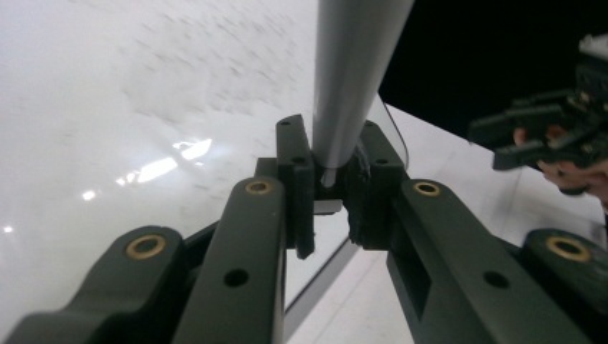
How far is the spot near (145, 108) from me, looking through this camera?
Answer:
181 mm
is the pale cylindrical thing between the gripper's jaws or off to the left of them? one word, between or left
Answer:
Between
Less than 130 mm from the camera: is that where the surface at (412, 248) is? (Y/N)
Answer:
Y
Give me the depth of the surface at (10, 134).
Answer:
138 mm
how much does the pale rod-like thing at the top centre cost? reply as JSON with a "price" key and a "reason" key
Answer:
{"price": null, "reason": "can't tell the price from a photo"}
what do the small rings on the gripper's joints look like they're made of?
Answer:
They look like brass or a similar gold-coloured metal.
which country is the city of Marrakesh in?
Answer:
Marrakesh is in Morocco.
For this image, determine the depth of the surface at (362, 260).
Answer:
286 mm
